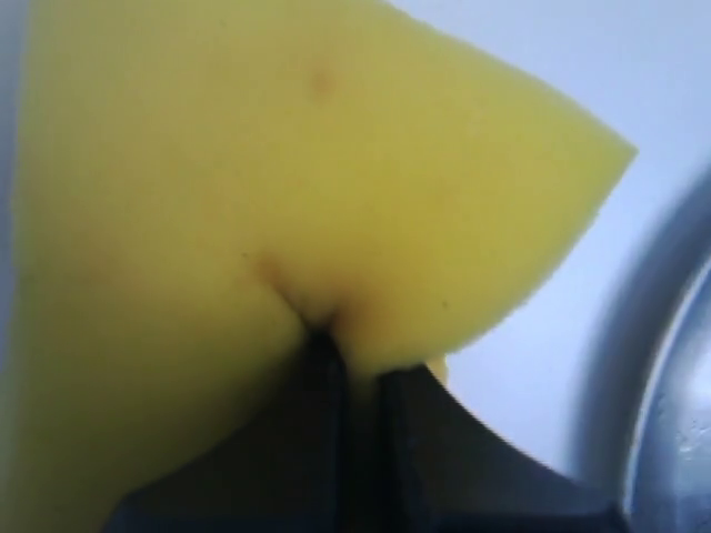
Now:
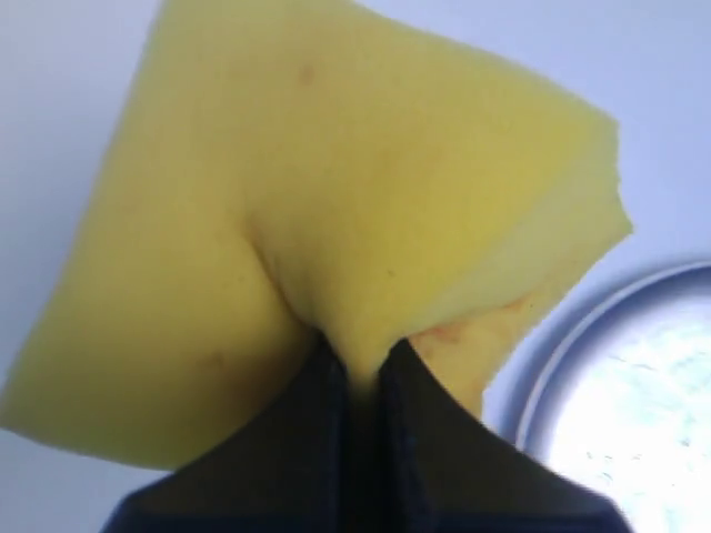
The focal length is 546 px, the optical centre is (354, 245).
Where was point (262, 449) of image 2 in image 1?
on the gripper
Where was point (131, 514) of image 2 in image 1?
on the gripper
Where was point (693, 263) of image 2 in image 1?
out of view
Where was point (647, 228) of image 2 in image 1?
out of view
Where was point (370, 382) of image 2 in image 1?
on the gripper
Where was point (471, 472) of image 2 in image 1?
on the gripper
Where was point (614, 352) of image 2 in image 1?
out of view
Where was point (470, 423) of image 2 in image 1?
on the gripper
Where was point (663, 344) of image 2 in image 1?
out of view
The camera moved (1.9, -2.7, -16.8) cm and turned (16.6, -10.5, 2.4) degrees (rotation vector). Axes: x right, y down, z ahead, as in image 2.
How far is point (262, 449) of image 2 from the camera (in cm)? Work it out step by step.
In image 1: it moves with the camera, so can't triangulate
Depth by eye ≈ 7.0 cm
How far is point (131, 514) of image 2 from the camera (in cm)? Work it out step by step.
In image 1: it moves with the camera, so can't triangulate
Depth by eye ≈ 5.3 cm
